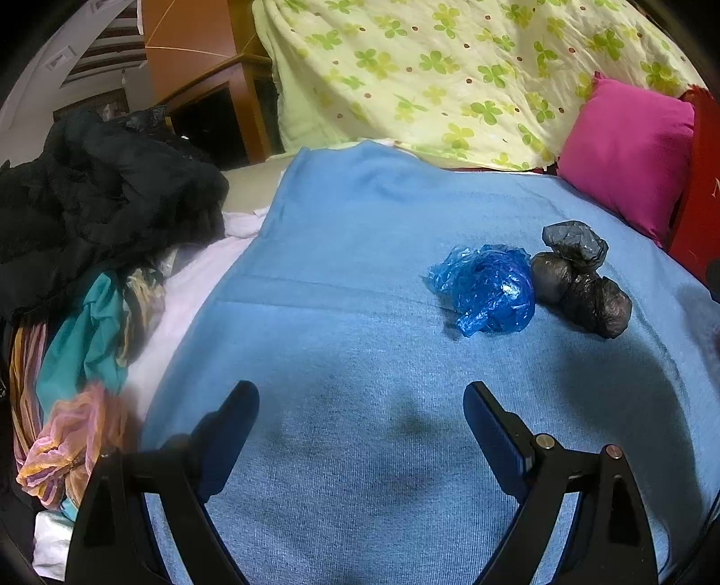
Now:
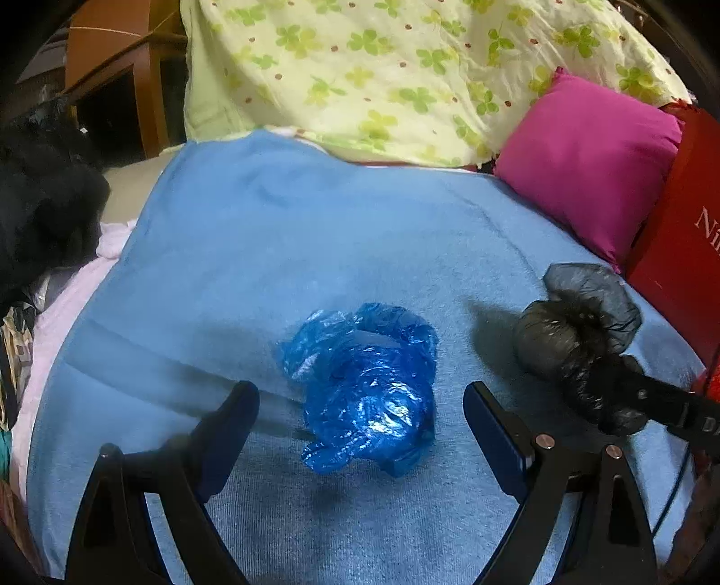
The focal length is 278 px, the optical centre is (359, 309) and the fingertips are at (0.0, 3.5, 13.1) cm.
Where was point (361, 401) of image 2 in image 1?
[496, 274]
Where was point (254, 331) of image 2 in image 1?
[406, 270]
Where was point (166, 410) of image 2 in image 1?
[345, 313]
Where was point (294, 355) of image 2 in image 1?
[443, 274]
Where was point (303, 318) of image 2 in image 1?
[442, 258]
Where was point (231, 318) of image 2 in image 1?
[386, 264]
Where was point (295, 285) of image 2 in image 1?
[427, 245]
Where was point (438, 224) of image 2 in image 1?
[518, 211]
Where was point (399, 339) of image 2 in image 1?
[510, 256]
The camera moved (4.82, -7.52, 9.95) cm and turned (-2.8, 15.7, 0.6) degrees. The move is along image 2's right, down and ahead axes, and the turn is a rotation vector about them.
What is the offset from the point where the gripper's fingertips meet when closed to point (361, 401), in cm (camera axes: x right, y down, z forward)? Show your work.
In image 1: (496, 274)
Lens distortion: small
Corrected for the turn = (496, 274) rotated by (2.8, -15.7, -0.6) degrees = (411, 263)
Parallax in y = 263 − 401 = -138 px
Pixels from centre = 263 − 309 = -46 px
Depth = (focal length × move down − pixels from centre × move ahead) / parallax = (278 × (-7.52) − (-46) × 9.95) / (-138) = (-2090.56 − (-457.7)) / (-138) = -1632.86 / (-138) = 11.8 cm
Right of the camera ≈ 0.1 cm
Down from the camera ≈ 4.1 cm
From the fingertips = (right, down, depth) − fingertips = (0.1, 4.1, 11.8) − (0.0, 3.5, 13.1) = (0.1, 0.6, -1.3) cm
Between the fingers? yes
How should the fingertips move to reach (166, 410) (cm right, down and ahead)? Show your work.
In image 1: (345, 313)
Lens distortion: too large to triangulate
Estimated depth ≈ 14.7 cm
Right of the camera ≈ -13.3 cm
Down from the camera ≈ 6.9 cm
From the fingertips = (right, down, depth) − fingertips = (-13.3, 6.9, 14.7) − (0.0, 3.5, 13.1) = (-13.3, 3.4, 1.6) cm
Between the fingers? no
